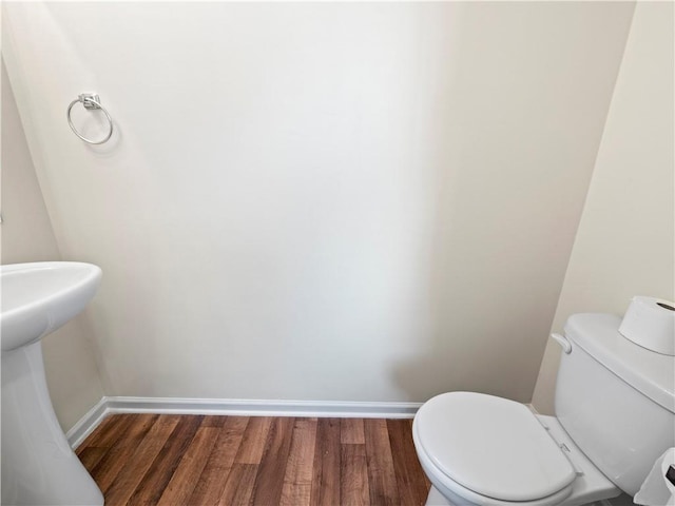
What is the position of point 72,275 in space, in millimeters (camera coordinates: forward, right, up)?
(1022, -900, -77)

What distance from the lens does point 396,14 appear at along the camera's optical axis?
1004mm

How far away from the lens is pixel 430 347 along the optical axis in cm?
137

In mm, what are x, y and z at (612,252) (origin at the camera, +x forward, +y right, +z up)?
(1045, 953, 2)

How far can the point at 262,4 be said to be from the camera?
1.00 m

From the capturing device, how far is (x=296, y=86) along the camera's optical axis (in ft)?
3.50

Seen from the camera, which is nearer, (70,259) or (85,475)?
(85,475)

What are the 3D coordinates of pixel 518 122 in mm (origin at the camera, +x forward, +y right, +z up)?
(1090, 654, 471)

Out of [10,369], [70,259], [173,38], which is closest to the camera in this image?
[10,369]

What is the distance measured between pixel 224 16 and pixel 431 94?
753 mm

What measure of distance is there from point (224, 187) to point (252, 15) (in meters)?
0.59

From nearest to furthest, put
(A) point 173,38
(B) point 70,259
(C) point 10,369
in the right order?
(C) point 10,369
(A) point 173,38
(B) point 70,259

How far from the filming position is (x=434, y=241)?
48.1 inches

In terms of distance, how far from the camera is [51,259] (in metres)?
1.22

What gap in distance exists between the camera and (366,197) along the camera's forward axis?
1175 millimetres

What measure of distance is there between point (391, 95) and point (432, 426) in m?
1.10

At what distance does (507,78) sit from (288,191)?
87 centimetres

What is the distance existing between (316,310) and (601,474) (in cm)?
102

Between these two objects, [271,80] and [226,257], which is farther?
[226,257]

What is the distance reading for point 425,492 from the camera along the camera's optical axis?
1164 millimetres

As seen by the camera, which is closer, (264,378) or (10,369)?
(10,369)

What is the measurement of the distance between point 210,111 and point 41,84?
60cm

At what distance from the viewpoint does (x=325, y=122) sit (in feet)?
3.61
